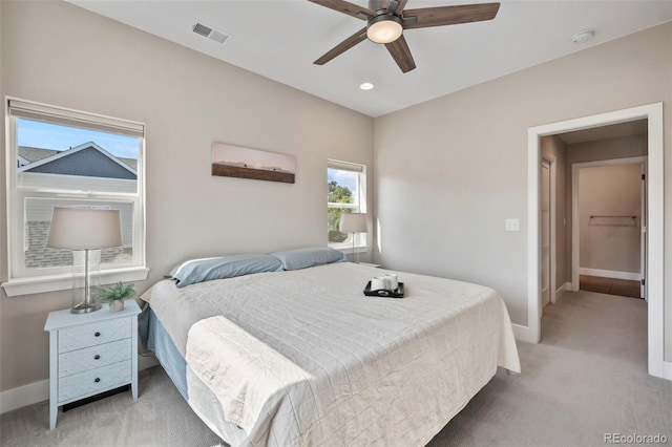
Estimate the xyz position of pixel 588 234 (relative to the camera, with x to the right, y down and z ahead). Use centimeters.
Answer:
(546, 24, 631)

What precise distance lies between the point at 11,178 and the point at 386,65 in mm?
3184

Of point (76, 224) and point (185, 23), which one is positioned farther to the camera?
point (185, 23)

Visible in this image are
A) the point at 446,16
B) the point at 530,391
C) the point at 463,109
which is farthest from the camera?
the point at 463,109

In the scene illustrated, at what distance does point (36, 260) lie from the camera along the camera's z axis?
81.9 inches

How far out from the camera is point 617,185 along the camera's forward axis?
597 cm

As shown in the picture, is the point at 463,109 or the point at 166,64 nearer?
the point at 166,64

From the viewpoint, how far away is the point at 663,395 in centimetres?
209

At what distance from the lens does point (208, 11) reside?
7.26 ft

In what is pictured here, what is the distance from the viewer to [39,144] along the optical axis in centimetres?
210

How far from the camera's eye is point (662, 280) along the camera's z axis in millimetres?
2340

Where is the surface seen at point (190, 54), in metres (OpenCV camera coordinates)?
(-1.36, -1.59, 2.73)

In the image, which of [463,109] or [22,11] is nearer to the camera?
[22,11]

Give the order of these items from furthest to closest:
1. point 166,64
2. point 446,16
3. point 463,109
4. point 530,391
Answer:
point 463,109 > point 166,64 > point 530,391 > point 446,16

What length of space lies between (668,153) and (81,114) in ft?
15.1

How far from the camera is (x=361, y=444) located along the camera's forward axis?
3.71 ft

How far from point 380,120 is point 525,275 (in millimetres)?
2879

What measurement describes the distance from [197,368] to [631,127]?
5.85m

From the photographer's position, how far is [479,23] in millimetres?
2336

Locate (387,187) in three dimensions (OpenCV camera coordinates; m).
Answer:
(0.78, -0.54, 4.38)

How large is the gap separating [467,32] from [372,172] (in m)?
2.35

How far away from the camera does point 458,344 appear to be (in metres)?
1.69

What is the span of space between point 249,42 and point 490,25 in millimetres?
2041
